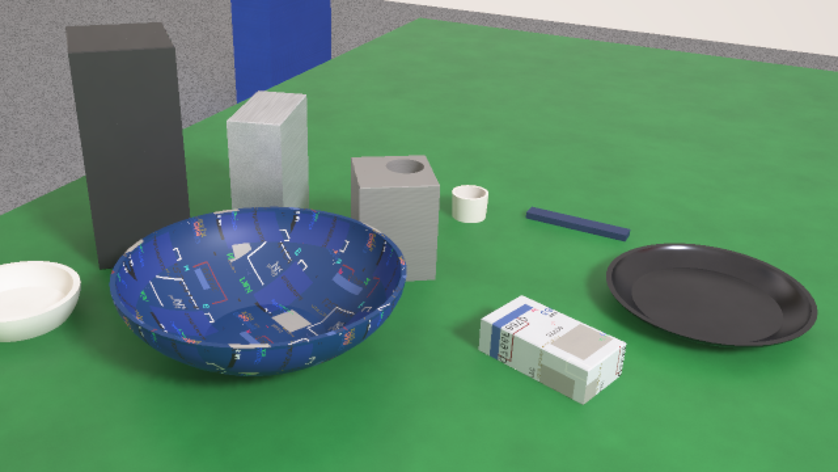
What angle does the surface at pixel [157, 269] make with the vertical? 37 deg.
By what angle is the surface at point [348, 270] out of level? 43 deg.
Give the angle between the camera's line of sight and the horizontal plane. 26 deg.
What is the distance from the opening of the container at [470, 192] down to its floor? 2 cm.
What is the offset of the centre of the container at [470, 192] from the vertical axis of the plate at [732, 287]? 23 cm.
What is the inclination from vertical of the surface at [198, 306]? 57 deg.
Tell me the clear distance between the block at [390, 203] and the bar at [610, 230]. 11 cm.
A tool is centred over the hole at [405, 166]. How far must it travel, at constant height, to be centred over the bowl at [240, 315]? 16 cm.
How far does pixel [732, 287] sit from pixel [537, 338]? 21 cm.
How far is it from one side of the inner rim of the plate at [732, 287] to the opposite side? 14 cm.
